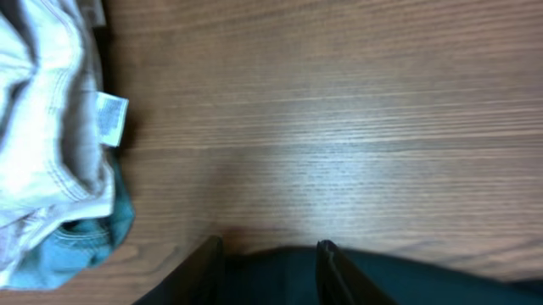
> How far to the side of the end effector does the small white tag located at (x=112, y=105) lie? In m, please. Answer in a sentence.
Taken left-right from the claw, the small white tag located at (x=112, y=105) is located 0.120 metres to the left.
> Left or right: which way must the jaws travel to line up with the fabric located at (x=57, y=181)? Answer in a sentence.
From the hand's current position, the fabric located at (x=57, y=181) is to the left.
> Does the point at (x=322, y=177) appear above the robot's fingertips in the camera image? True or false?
True.
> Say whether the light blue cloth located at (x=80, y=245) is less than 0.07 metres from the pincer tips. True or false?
False.
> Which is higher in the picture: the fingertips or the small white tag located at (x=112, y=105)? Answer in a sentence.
In the picture, the small white tag located at (x=112, y=105) appears higher than the fingertips.
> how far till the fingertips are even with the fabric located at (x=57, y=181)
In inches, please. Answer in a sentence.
The forward offset of the fabric located at (x=57, y=181) from the gripper's fingertips along the gripper's pointing direction is 2.8 inches.
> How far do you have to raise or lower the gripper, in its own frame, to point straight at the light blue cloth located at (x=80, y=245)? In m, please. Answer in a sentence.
The up/down offset of the light blue cloth located at (x=80, y=245) from the tool axis, in the end effector's frame, is 0.078 metres down.
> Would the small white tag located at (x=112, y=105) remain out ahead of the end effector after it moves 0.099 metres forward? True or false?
True.
